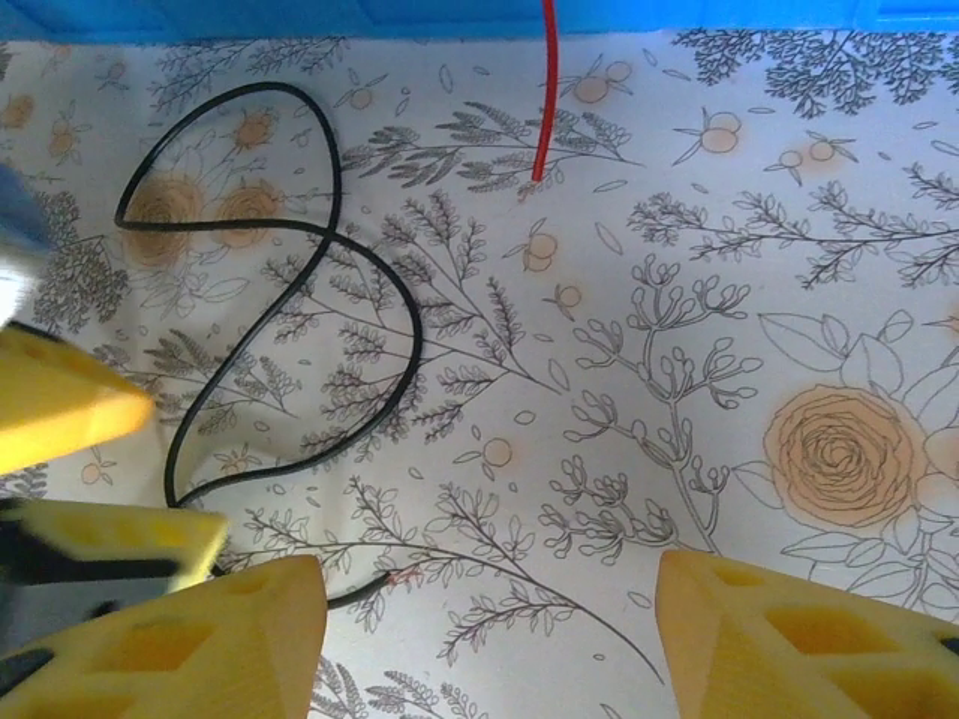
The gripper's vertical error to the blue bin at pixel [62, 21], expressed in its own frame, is 9.6 centimeters up.
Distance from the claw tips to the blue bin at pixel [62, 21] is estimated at 28.1 centimeters.
